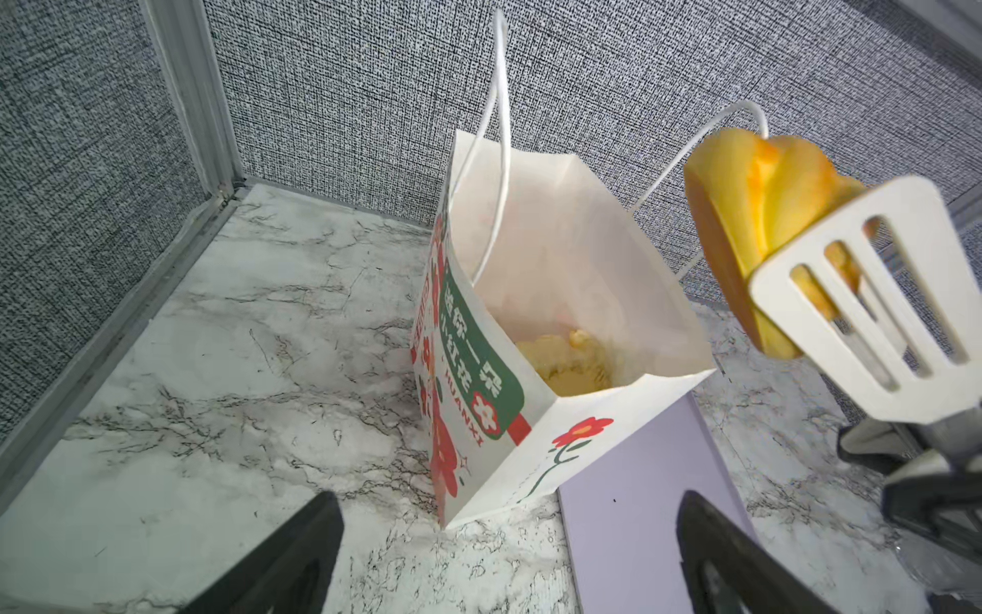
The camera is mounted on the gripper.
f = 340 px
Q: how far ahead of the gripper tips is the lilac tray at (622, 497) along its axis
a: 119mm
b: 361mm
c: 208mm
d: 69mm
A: c
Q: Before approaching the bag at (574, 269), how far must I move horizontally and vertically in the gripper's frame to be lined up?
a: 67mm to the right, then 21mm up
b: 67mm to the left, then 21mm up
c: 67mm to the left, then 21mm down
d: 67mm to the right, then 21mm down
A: d
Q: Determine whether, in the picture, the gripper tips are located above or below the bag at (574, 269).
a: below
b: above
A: a
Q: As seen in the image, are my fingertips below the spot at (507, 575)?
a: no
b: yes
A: a
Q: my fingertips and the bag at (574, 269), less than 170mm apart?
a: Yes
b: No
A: b
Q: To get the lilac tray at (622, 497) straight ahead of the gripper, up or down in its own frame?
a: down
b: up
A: a
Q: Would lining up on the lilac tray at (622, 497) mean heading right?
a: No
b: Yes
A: b
